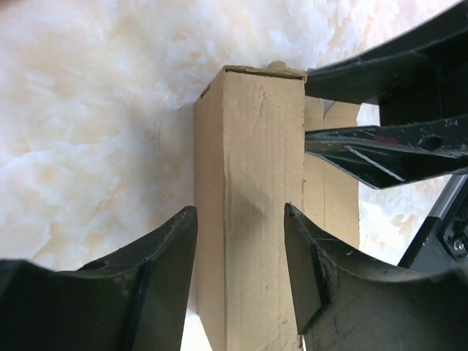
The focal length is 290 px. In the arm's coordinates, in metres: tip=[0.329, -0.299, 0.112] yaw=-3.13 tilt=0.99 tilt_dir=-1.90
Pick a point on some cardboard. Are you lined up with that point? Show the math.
Cardboard: pixel (249, 112)
Spot straight below the gripper: (234, 211)
Error right in the picture: about 0.008 m
Error up in the picture: about 0.054 m
Picture right, in the arm's axes = (cos(yaw), sin(yaw)) = (cos(-3.13), sin(-3.13)) = (-1.000, -0.012)
Picture up, in the arm's axes = (-sin(yaw), cos(yaw)) = (0.012, -1.000)
Move = error right * picture right + error up * picture up = 0.008 * (-1.000, -0.012) + 0.054 * (0.012, -1.000) = (-0.007, -0.054) m
Goal = tip + move = (0.329, -0.299) + (-0.007, -0.054) = (0.322, -0.353) m
Length of the move = sqrt((-0.007)^2 + (-0.054)^2) = 0.054 m
Lined up (within 0.02 m)? 0.054 >= 0.02, so no
